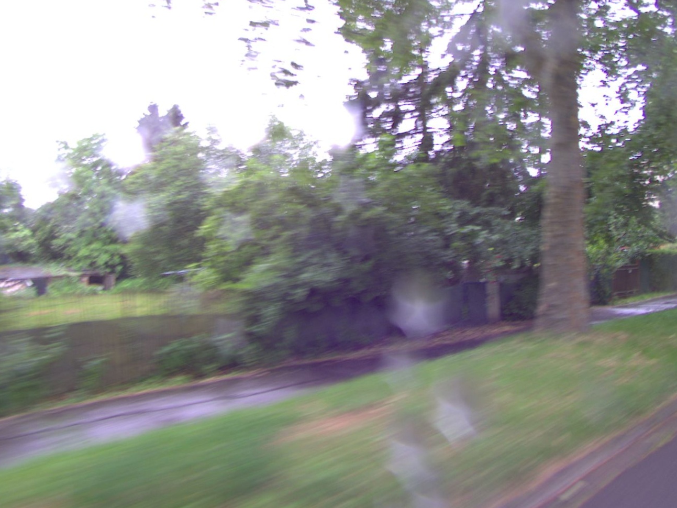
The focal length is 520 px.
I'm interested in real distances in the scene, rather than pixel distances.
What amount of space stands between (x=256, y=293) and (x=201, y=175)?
34.0 feet

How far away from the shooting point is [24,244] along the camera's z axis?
4600 centimetres

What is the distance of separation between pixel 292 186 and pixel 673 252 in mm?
28247

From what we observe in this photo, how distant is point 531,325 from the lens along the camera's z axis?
9.23 metres

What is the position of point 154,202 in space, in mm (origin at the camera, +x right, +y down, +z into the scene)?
(-8450, -2284, 23387)

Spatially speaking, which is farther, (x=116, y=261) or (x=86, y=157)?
(x=86, y=157)

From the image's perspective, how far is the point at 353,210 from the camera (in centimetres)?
1275

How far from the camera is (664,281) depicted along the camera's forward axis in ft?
104

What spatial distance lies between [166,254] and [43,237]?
117 feet

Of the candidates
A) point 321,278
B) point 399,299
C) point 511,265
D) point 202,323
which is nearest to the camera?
point 202,323

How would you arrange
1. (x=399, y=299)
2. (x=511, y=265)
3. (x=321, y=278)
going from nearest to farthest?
(x=321, y=278), (x=399, y=299), (x=511, y=265)

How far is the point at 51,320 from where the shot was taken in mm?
9418

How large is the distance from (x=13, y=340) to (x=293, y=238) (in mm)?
6748

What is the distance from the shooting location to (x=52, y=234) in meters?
48.1

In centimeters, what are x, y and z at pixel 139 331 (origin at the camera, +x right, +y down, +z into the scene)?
(-408, 153, 1042)

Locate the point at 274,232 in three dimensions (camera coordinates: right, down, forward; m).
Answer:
(-1.87, -0.59, 15.01)

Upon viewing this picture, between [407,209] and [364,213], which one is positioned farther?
[407,209]

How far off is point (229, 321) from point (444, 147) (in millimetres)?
17007

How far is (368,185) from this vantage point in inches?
639

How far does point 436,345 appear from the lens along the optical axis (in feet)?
44.8

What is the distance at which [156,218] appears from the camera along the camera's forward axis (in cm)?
2136

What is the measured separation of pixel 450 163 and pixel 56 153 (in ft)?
147

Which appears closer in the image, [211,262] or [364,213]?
[364,213]
